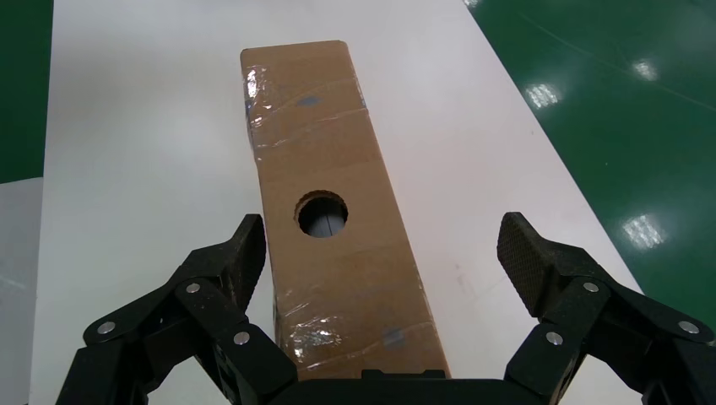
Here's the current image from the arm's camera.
Quick one: the spot at 420,137 or the box at 321,153, which is farther out from the camera? Answer in a sentence.
=> Ranking the box at 321,153 and the spot at 420,137 by depth, the farther comes out as the spot at 420,137.
I want the one farther from the camera, the spot at 697,42 or the spot at 501,116. Answer in a sentence.
=> Of the pair the spot at 697,42 and the spot at 501,116, the one farther out is the spot at 697,42.
farther from camera: the spot at 2,307 than the spot at 282,251?
=> yes
Determine the distance from the spot at 282,251 to the box at 321,153. (Unit: cm) Answer in a sentence.
=> A straight line from the spot at 282,251 to the box at 321,153 would be 4.4cm long.
Report the depth value at the spot at 409,55. (Unit: cm) Answer in a sentence.
=> The camera is separated from the spot at 409,55 by 52.3cm.
Could you check if the spot at 95,17 is closer to the camera than 30cm?
=> no
